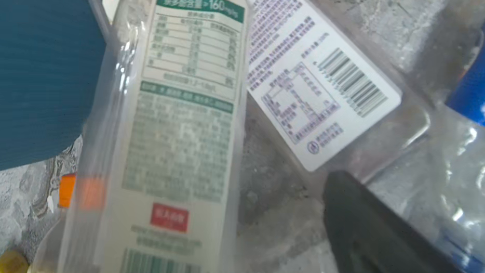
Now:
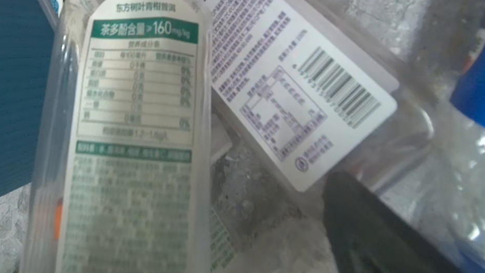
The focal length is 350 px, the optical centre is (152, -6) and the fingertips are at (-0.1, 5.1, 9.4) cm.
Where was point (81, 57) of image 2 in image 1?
[148, 18]
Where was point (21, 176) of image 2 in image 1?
[34, 151]
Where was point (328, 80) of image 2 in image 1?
[344, 76]
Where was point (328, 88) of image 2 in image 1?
[343, 83]
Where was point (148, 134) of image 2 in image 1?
[200, 84]
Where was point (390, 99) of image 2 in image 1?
[395, 95]
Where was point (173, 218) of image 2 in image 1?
[216, 153]
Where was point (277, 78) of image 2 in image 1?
[297, 72]
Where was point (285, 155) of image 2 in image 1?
[299, 139]
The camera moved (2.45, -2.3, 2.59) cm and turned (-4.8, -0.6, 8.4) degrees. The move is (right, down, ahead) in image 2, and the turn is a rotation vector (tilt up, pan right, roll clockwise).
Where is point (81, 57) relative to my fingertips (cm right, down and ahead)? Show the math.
Match in image 1: (148, 18)
Lens distortion: small
Without the rotation = (148, 18) rotated by (4.8, 0.6, -8.4) degrees = (153, -11)
Disparity in x = 153 − 81 = 72 px
Pixels from centre = 153 − 152 = 1 px
Depth = (focal length × move right − pixels from centre × move ahead) / disparity = (350 × 2.45 − 1 × 2.59) / 72 = (857.5 − 2.59) / 72 = 854.91 / 72 = 11.9 cm
Right of the camera = (x − centre x) × depth / focal length = (81 − 152) × 11.9 / 350 = -2.4 cm
Down from the camera = (y − centre y) × depth / focal length = (57 − (-6)) × 11.9 / 350 = 2.1 cm
From the fingertips = (right, down, depth) − fingertips = (-2.4, 2.1, 11.9) − (-0.1, 5.1, 9.4) = (-2.3, -3.0, 2.5) cm
Between the fingers? no
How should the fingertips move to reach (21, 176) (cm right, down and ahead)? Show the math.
Match in image 1: (34, 151)
Lens distortion: small
Without the rotation = (34, 151) rotated by (4.8, 0.6, -8.4) degrees = (63, 131)
Disparity in y = 131 − 176 = -45 px
Pixels from centre = 131 − (-6) = 137 px
Depth = (focal length × move down − pixels from centre × move ahead) / disparity = (350 × (-2.3) − 137 × 2.59) / (-45) = (-805 − 354.83) / (-45) = -1159.83 / (-45) = 25.8 cm
Right of the camera ≈ -9.6 cm
Down from the camera ≈ 12.5 cm
From the fingertips = (right, down, depth) − fingertips = (-9.6, 12.5, 25.8) − (-0.1, 5.1, 9.4) = (-9.5, 7.4, 16.4) cm
Between the fingers? no
